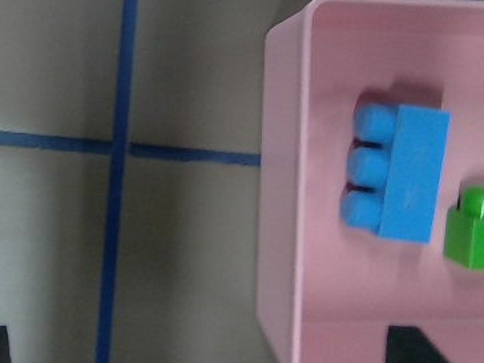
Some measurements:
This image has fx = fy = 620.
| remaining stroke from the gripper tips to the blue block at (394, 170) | 27.4 cm |
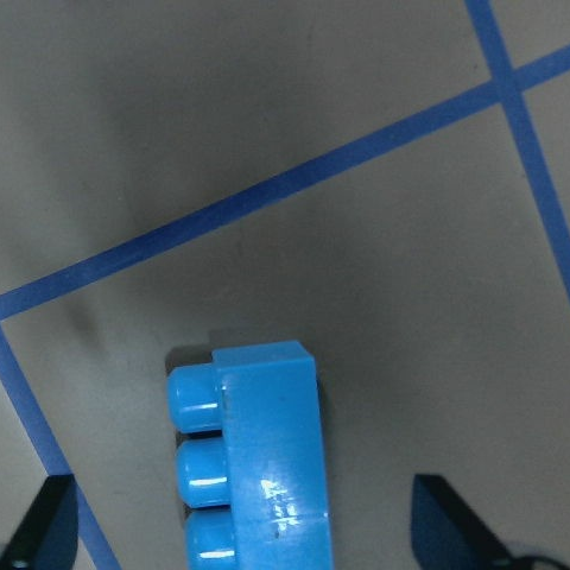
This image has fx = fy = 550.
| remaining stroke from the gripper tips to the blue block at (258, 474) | 2.4 cm |
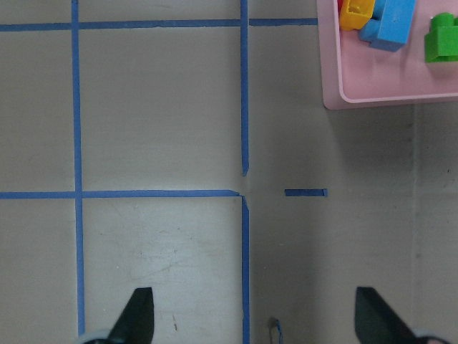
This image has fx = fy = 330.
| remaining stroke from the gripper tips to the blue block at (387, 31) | 29.0 cm |
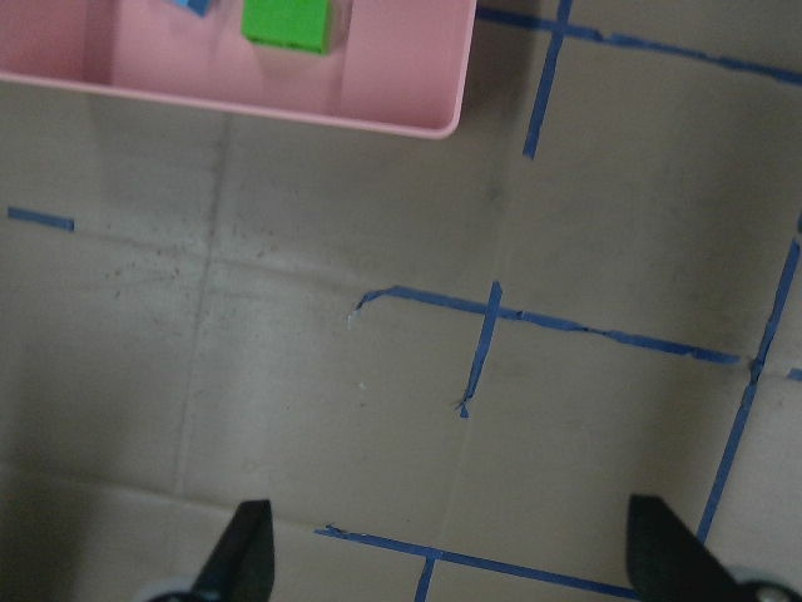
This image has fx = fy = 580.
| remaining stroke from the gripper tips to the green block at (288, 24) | 30.5 cm |
